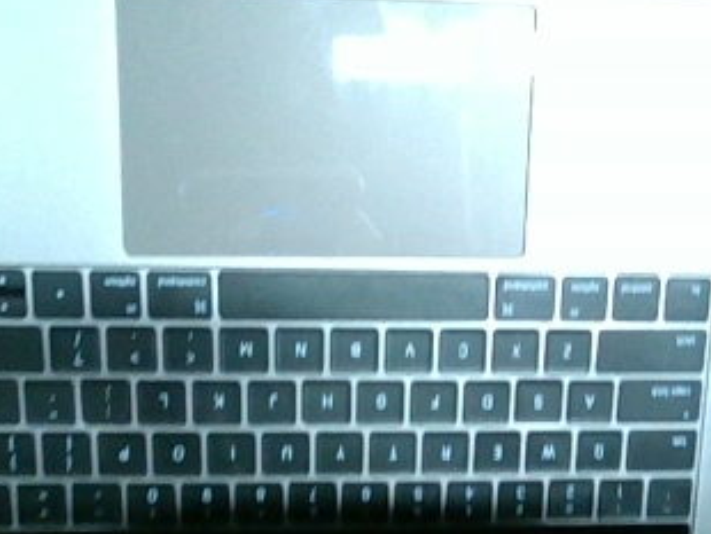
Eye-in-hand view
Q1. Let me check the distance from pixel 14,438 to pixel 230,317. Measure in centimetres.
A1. 9

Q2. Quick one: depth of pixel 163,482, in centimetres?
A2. 30

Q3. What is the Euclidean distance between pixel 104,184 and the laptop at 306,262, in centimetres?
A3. 7

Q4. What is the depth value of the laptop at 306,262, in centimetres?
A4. 30

